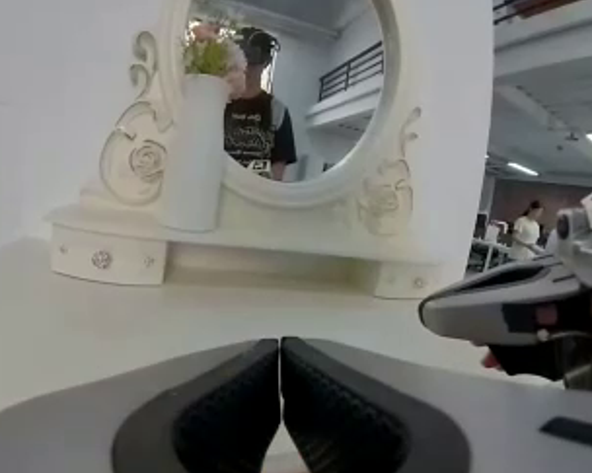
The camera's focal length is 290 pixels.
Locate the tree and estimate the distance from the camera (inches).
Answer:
No tree visible.
Tell me how far into the scene the spot at pixel [111, 36] sits, measured from the camera. [inches] Digits only.
Answer:
15.6
